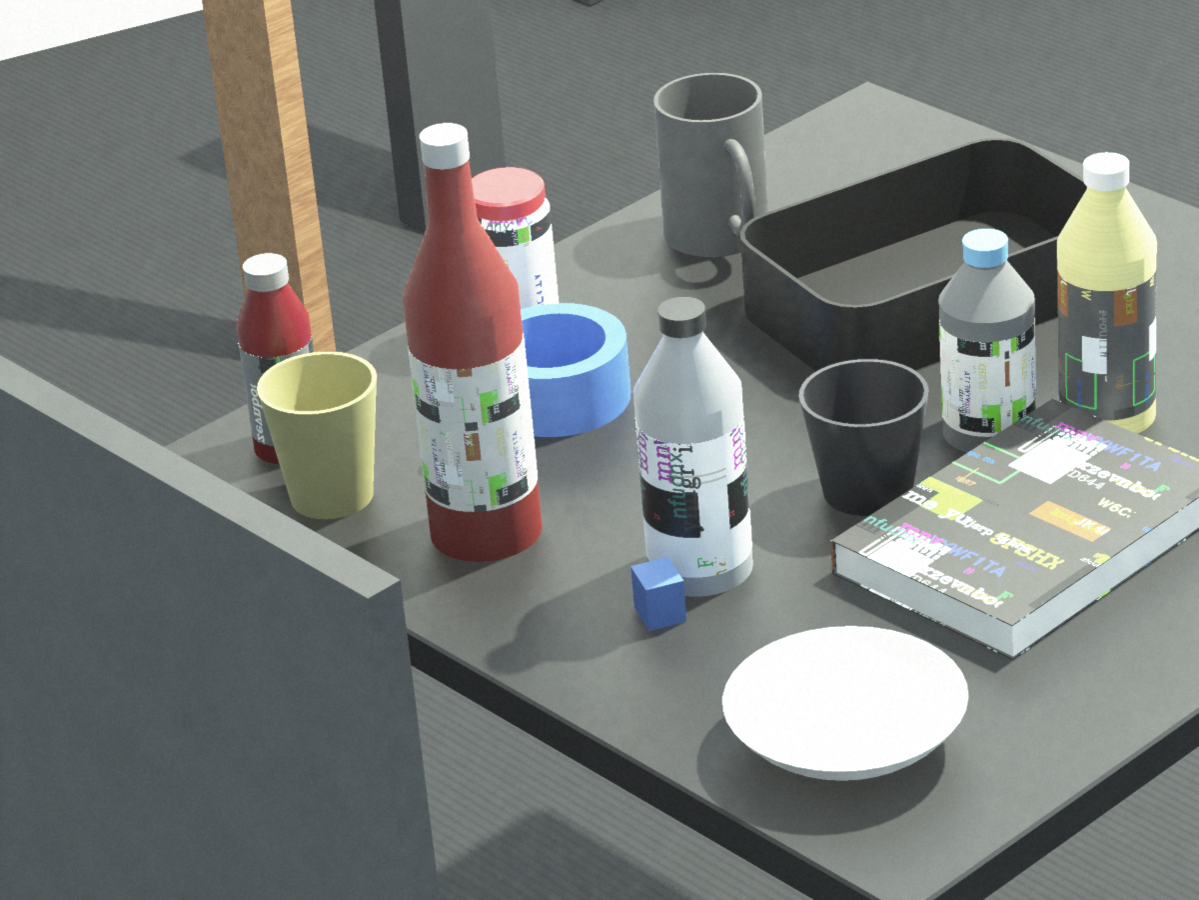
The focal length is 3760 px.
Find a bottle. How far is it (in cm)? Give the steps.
Position in the image: (469, 371)
Edges: (408, 348), (522, 336)
Size in pixels = sqrt((522 - 408)**2 + (348 - 336)**2) = 115 px
True size ~ 7.5 cm
Distance from the camera = focal length * true size / size in pixels = 3760 * 7.5 / 115 = 245.2 cm
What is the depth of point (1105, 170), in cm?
250.0
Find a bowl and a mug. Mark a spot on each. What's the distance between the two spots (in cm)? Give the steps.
Bowl: pixel (845, 702), depth ~ 234.2 cm
Mug: pixel (709, 161), depth ~ 280.0 cm
Gap across the image ~ 37.8 cm
Depth gap = 280.0 - 234.2 = 45.8 cm
Total distance = sqrt(gap across the image**2 + depth gap**2) = sqrt(37.8**2 + 45.8**2) = 59.4 cm
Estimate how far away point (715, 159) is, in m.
2.799
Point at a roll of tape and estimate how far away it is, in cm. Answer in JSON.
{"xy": [575, 368], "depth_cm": 262.5}
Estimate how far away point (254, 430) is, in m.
2.636
